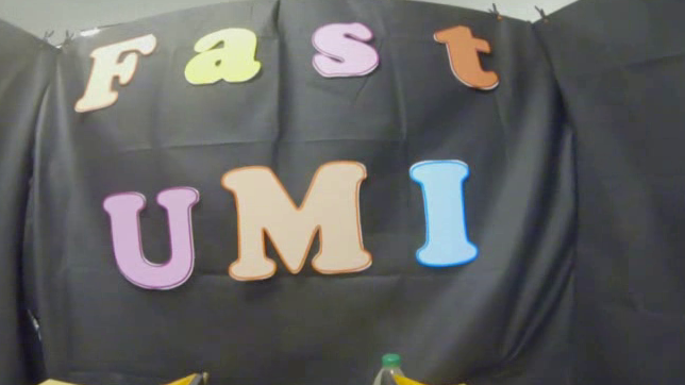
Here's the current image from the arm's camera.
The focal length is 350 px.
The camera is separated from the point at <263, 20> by ninety-nine centimetres.
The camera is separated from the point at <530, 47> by one hundred five centimetres.
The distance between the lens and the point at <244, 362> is seventy-seven centimetres.
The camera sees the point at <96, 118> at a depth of eighty-seven centimetres.
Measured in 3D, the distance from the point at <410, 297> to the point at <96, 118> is one hundred ten centimetres.
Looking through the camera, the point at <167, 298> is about seventy-nine centimetres away.
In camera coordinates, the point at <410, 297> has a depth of eighty-five centimetres.
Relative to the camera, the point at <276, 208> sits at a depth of eighty-six centimetres.
